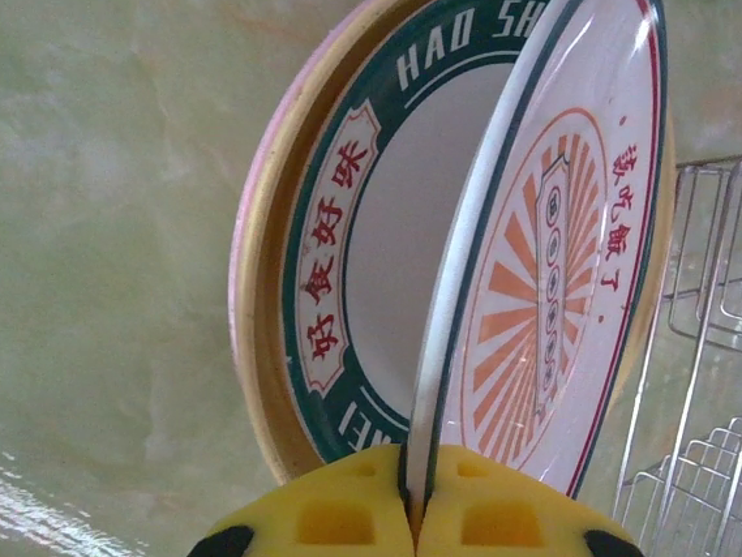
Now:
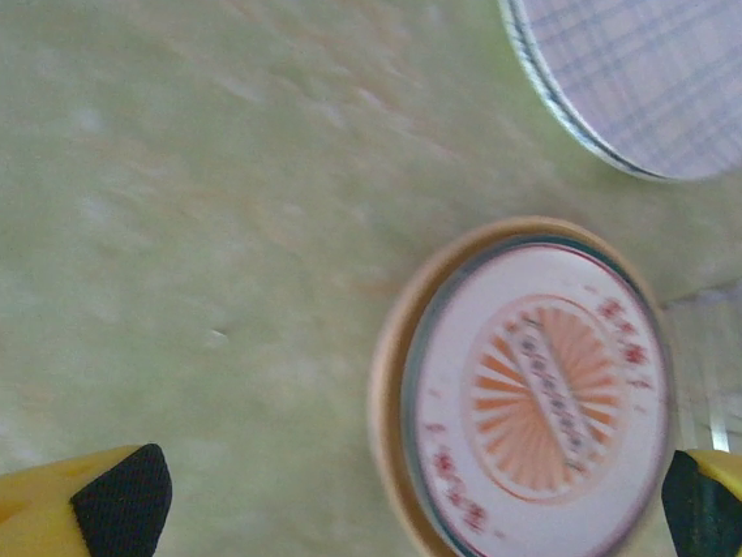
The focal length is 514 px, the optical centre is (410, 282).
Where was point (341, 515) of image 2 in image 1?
[162, 423]
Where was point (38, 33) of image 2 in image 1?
out of view
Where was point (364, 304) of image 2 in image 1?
[239, 53]
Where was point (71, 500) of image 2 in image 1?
on the gripper
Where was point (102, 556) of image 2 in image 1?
on the gripper
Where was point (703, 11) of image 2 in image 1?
out of view
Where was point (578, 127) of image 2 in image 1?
out of view
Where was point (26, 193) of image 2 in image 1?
out of view
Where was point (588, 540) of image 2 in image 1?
hidden
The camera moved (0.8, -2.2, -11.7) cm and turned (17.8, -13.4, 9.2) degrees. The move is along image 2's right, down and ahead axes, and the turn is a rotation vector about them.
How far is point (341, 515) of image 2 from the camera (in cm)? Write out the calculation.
Match in image 1: (162, 423)
Lens distortion: small
With the camera's turn undone = (162, 423) rotated by (-17.8, 13.4, -9.2) degrees = (312, 630)
Shift in y = 630 - 515 = 115 px
Pixels from centre = 630 - 282 = 348 px
Depth = (focal length × move down - pixels from centre × move ahead) / shift = (514 × (-2.2) - 348 × (-11.7)) / 115 = (-1130.8 - (-4071.6)) / 115 = 2940.8 / 115 = 25.6 cm
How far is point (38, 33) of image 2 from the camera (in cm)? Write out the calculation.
Match in image 1: out of view, so can't triangulate
Depth ≈ 22.4 cm
